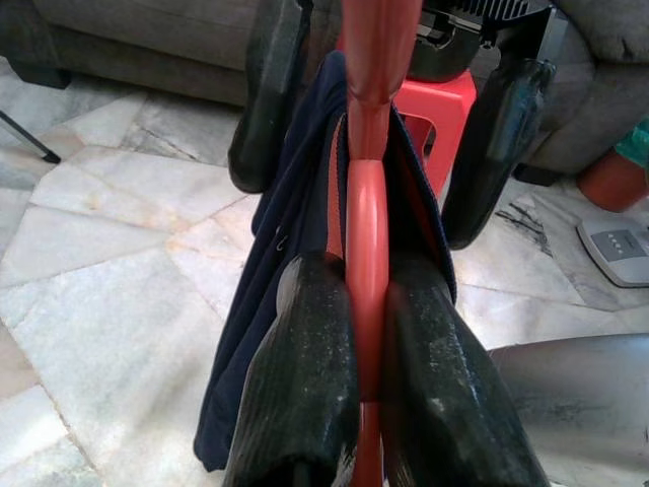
| estimated depth of point 604,376 (cm) | 26.4 |
| depth to point 543,302 (cm) | 107.6 |
| depth to point 164,354 (cm) | 81.3 |
